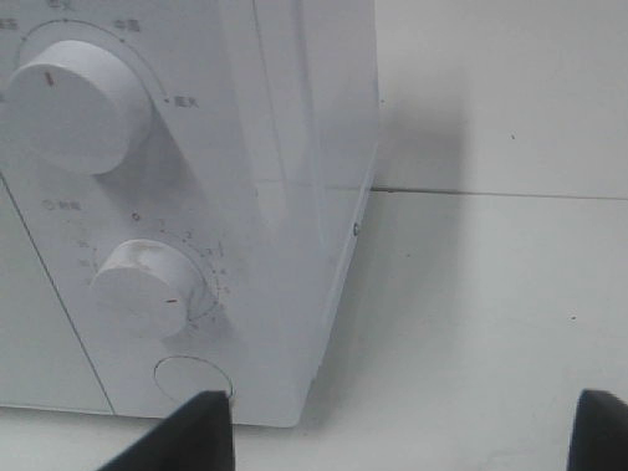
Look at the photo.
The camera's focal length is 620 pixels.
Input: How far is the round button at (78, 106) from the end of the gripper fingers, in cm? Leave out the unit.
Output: 14.2
